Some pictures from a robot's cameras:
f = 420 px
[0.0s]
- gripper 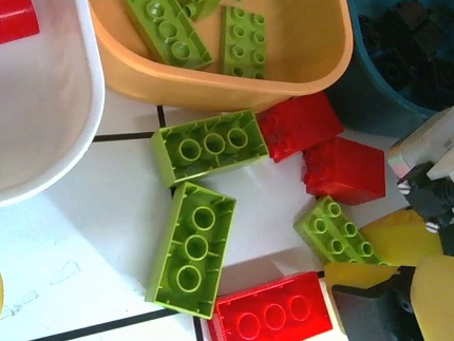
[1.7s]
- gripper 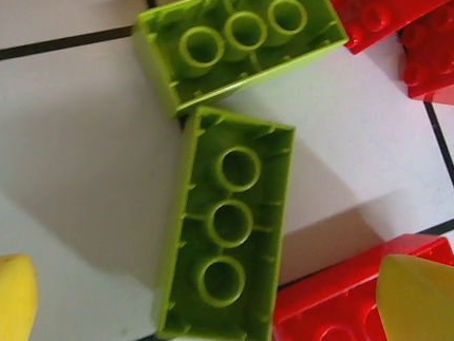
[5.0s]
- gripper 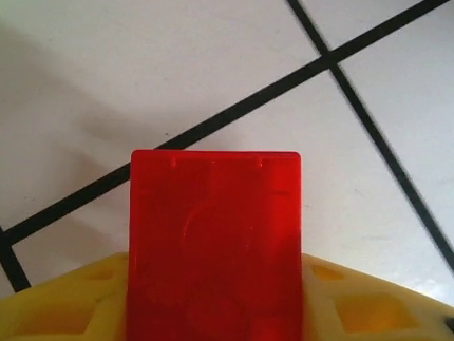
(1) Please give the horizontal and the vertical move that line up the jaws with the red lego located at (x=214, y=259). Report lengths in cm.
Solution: Right by 0 centimeters, up by 4 centimeters
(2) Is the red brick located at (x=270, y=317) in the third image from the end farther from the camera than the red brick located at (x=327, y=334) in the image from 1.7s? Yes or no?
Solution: Yes
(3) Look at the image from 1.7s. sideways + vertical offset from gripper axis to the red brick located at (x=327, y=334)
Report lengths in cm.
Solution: Right by 4 centimeters, down by 4 centimeters
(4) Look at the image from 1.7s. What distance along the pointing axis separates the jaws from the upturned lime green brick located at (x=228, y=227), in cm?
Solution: 3 centimeters
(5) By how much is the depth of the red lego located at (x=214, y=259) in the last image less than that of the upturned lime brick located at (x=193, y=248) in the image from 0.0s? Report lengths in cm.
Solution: 18 centimeters
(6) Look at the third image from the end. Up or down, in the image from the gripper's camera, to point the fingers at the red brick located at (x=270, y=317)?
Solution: Down
